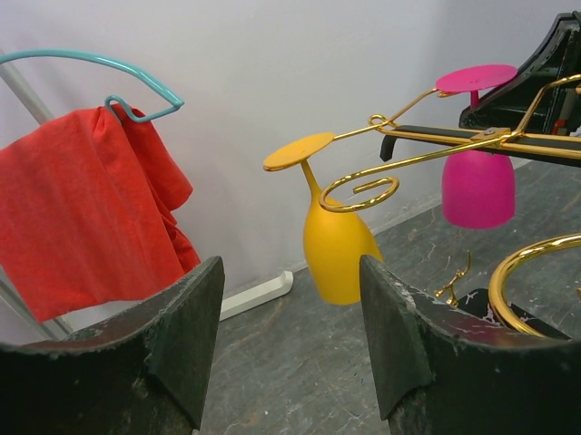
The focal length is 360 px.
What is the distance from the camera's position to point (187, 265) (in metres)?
0.408

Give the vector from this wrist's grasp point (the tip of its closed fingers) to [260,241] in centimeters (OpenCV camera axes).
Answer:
(-6.3, 2.7, 51.1)

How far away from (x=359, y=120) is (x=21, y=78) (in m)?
0.484

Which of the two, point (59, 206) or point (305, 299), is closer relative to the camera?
point (59, 206)

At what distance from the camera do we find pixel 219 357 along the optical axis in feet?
1.855

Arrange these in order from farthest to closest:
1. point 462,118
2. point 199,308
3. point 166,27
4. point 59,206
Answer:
1. point 166,27
2. point 59,206
3. point 462,118
4. point 199,308

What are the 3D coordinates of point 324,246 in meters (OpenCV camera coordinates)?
(0.029, 0.031, 0.364)

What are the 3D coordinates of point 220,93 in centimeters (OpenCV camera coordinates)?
(-11.9, -19.3, 55.3)

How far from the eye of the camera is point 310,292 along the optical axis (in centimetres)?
61.8

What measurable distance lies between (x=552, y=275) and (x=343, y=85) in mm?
411

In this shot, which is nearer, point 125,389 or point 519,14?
point 125,389

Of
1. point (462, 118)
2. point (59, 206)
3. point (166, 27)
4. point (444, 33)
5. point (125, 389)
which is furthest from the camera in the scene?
point (444, 33)

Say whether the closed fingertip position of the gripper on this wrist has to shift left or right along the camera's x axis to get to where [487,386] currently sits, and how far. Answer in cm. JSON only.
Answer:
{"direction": "right", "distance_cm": 3.1}

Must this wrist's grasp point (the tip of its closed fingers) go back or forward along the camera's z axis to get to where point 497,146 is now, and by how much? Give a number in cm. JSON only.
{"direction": "forward", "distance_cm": 7.8}

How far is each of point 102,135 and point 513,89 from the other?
394 mm

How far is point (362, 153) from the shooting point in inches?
25.01

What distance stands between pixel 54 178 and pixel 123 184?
10.2 centimetres

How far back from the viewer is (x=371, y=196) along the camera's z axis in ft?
2.187

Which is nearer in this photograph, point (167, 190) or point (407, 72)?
point (167, 190)

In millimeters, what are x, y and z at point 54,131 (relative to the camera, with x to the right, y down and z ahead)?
(-248, -87, 359)

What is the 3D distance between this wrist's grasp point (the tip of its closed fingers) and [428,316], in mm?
74

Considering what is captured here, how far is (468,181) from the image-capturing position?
40.8cm

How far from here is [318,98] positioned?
0.584 meters

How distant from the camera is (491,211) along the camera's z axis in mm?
410

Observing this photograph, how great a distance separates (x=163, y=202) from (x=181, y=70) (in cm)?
24.6

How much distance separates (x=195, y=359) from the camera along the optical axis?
104 mm

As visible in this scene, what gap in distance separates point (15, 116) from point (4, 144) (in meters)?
0.047
